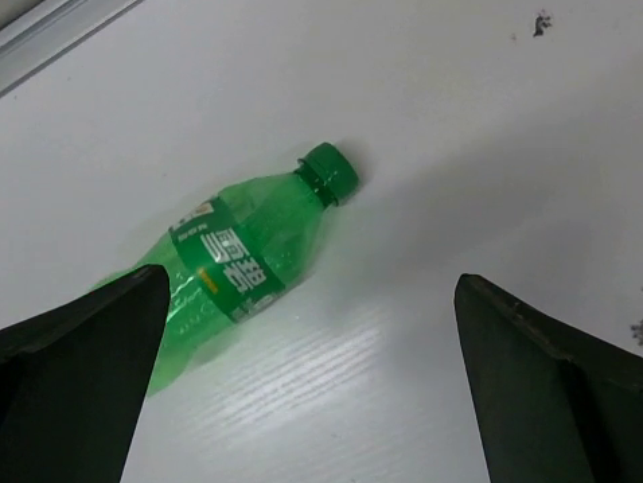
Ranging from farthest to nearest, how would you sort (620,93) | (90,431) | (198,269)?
1. (620,93)
2. (198,269)
3. (90,431)

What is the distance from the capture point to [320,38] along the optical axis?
0.30 metres

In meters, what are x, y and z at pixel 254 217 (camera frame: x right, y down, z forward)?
(-0.032, -0.012, 0.254)

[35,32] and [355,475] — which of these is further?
[35,32]

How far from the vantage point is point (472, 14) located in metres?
0.28

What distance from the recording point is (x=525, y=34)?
27.5 cm

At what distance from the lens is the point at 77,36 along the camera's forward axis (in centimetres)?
33.8

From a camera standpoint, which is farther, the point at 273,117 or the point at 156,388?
the point at 273,117

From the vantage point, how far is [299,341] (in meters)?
0.29

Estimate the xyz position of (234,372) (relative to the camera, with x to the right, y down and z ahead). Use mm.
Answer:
(-49, 73, 300)

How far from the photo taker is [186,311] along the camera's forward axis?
0.809 feet

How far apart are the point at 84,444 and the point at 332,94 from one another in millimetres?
234

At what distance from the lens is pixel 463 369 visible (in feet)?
0.90

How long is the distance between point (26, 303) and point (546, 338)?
0.33m

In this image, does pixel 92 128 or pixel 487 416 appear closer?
pixel 487 416

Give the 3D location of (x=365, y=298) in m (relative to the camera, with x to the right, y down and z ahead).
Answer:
(0.024, 0.030, 0.286)

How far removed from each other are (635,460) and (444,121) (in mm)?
239

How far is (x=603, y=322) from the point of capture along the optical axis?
26.0 cm

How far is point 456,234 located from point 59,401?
0.721 ft

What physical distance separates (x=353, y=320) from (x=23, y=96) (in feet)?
0.85

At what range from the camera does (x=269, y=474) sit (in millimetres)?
292

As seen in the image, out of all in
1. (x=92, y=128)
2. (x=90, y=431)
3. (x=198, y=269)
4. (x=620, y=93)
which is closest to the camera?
(x=90, y=431)

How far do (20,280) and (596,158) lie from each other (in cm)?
34.4
